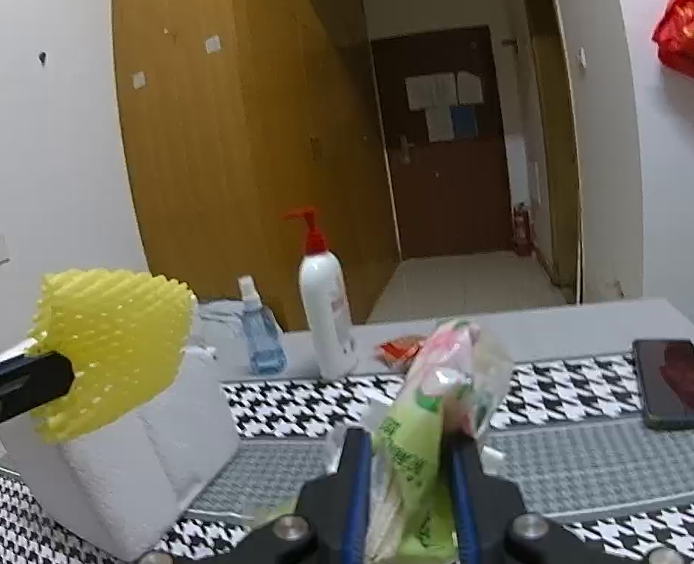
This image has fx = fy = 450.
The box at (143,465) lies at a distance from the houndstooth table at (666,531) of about 381 mm.
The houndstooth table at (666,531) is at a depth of 206 mm.
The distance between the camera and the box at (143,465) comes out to 304 mm.
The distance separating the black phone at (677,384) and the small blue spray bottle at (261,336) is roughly 484 mm.
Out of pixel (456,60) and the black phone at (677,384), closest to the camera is the black phone at (677,384).
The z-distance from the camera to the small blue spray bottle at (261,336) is 572 mm.
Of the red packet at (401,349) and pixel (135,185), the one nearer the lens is the red packet at (401,349).
